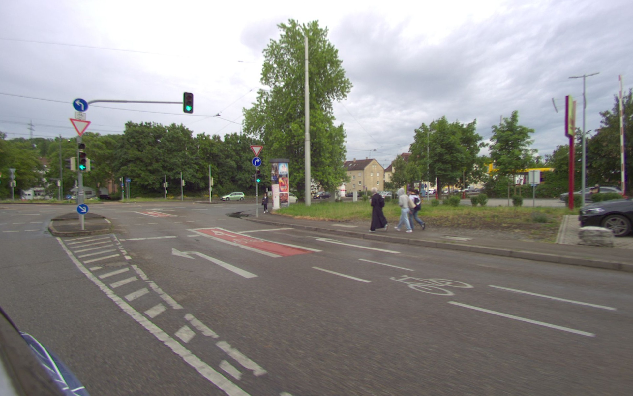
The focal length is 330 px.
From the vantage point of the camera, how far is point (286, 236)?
12.8 meters

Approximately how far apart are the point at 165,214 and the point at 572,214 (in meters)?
25.4

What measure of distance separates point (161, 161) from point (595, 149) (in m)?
63.0

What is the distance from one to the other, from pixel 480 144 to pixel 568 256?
4468 centimetres

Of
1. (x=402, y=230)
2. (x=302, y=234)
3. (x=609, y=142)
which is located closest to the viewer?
(x=402, y=230)

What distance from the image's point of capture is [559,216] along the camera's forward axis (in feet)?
44.6

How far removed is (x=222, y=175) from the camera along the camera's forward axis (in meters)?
67.0

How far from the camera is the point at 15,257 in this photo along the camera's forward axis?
8401mm

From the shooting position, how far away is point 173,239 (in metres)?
12.0

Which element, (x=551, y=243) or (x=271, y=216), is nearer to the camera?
(x=551, y=243)

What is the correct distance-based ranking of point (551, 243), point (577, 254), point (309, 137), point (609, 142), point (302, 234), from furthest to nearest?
point (609, 142) > point (309, 137) > point (302, 234) > point (551, 243) > point (577, 254)

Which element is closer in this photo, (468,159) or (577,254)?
(577,254)

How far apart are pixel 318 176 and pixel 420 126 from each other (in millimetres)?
25718

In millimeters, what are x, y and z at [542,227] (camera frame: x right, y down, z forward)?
(7916, 1016, 11261)

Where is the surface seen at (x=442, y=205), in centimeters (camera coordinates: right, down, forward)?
(774, 51, 1941)

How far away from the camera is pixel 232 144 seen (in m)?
68.0

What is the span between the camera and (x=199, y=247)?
10.0 m

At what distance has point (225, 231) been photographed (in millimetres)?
14641

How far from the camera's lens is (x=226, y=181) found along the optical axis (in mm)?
66521

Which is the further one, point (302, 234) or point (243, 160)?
point (243, 160)

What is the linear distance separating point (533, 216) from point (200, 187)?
55707 mm

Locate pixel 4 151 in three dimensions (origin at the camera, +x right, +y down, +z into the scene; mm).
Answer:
(-44926, -6382, 48081)

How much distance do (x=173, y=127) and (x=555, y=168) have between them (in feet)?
202
